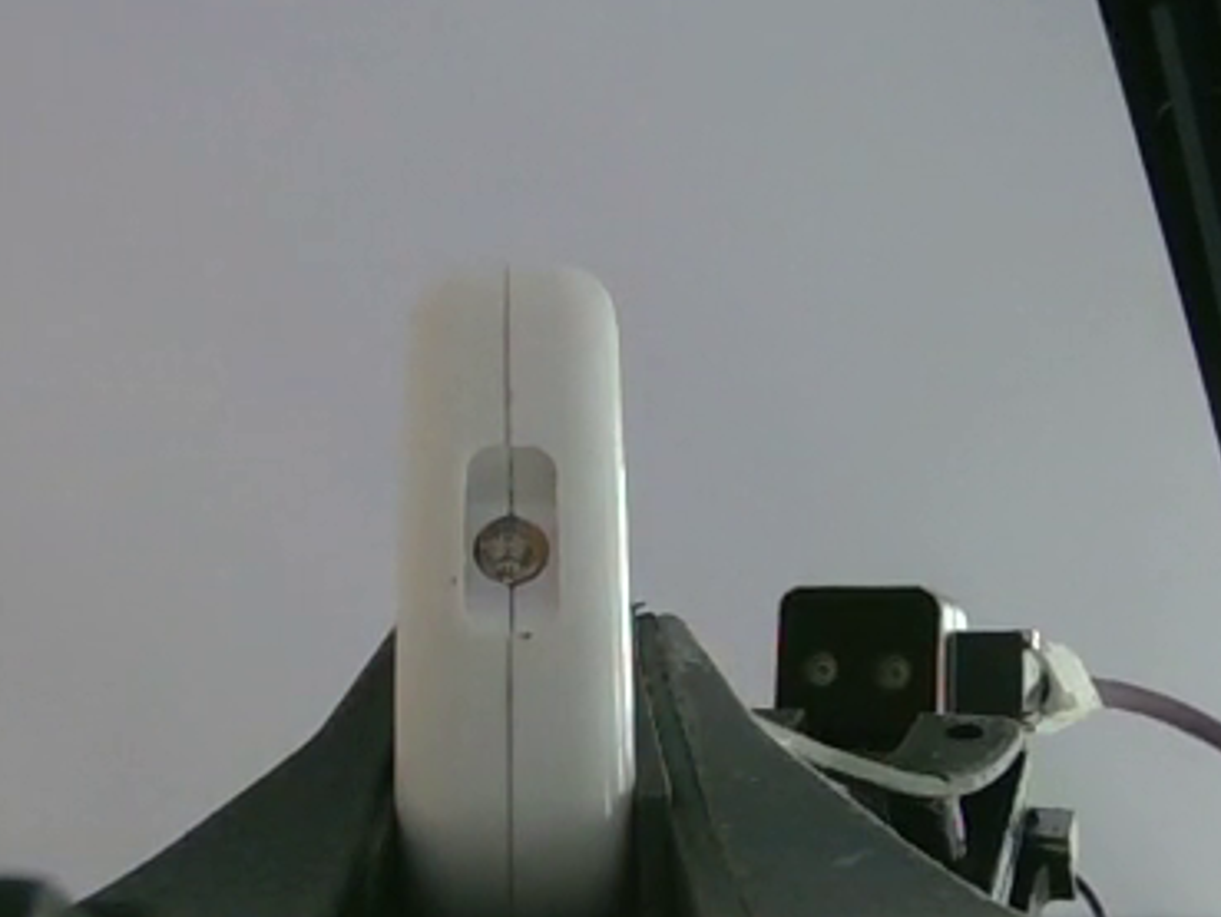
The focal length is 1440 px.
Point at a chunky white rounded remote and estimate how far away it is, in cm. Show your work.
Location: (517, 508)
Edges: (400, 650), (628, 644)
Size in the image = sqrt((628 - 400)^2 + (650 - 644)^2) = 228 px
Actual size: about 1.6 cm
Distance from the camera = focal length * actual size / size in the image = 1440 * 1.6 / 228 = 10.1 cm
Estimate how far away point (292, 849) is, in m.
0.09
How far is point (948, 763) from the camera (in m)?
0.28
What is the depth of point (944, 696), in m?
0.34
